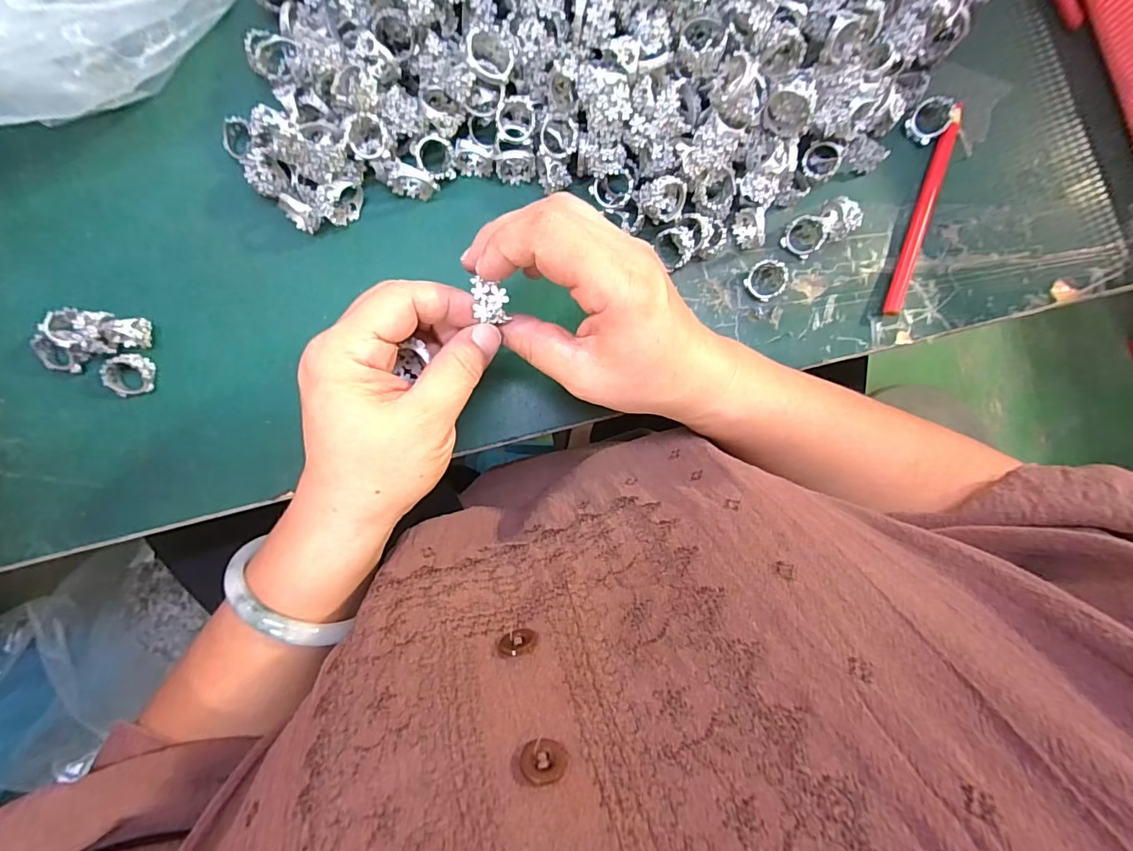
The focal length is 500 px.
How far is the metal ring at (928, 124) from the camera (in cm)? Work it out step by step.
Edges: (908, 138), (954, 100)
Physical span across the view ≈ 3.7 cm
Apparent span = sqrt((954 - 908)^2 + (138 - 100)^2) = 60 px
Depth = focal length * physical span / apparent span = 500 * 3.7 / 60 = 30.8 cm
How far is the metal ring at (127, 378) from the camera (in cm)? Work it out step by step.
Edges: (99, 375), (157, 375)
Physical span across the view ≈ 3.2 cm
Apparent span = 157 - 99 = 58 px
Depth = focal length * physical span / apparent span = 500 * 3.2 / 58 = 27.6 cm
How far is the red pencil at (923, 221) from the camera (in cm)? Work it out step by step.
Edges: (958, 103), (888, 316)
Physical span across the view ≈ 14.0 cm
Apparent span = sqrt((958 - 888)^2 + (316 - 103)^2) = 224 px
Depth = focal length * physical span / apparent span = 500 * 14.0 / 224 = 31.2 cm
